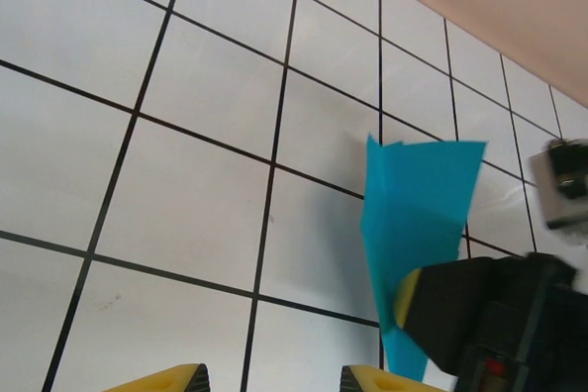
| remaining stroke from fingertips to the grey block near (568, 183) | 3.8 inches. |
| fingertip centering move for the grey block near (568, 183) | 5.2 inches right; 0.7 inches up. |
